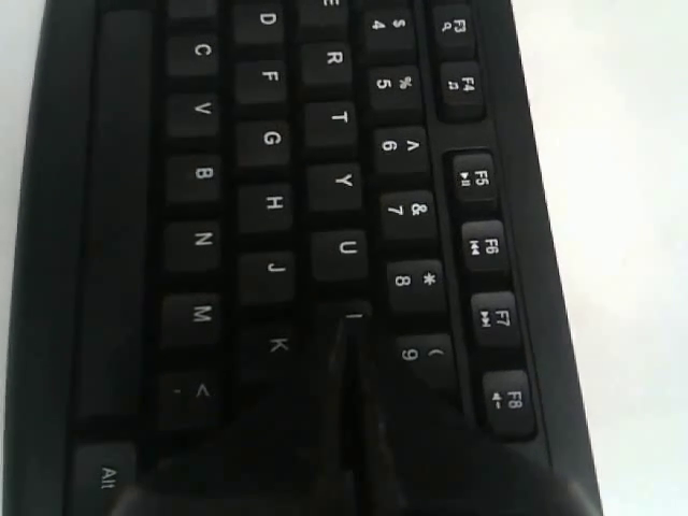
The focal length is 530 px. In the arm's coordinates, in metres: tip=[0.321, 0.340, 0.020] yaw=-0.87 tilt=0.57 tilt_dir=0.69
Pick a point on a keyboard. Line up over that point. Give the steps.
Keyboard: at (249, 171)
Spot straight below the gripper: (348, 383)
Offset right in the picture ≈ -0.027 m
Offset up in the picture ≈ 0.055 m
Picture right, in the arm's axes = (cos(yaw), sin(yaw)) = (cos(-0.87), sin(-0.87)) = (0.645, -0.764)
Picture up, in the arm's axes = (-sin(yaw), cos(yaw)) = (0.764, 0.645)
Move = offset right × picture right + offset up × picture up = -0.027 × (0.645, -0.764) + 0.055 × (0.764, 0.645) = (0.025, 0.056) m
Target = tip + move = (0.321, 0.340) + (0.025, 0.056) = (0.346, 0.396) m
Length of the move = √(0.025² + 0.056²) = 0.061 m
Lined up before the move (within 0.02 m)? 0.061 ≥ 0.02, so no
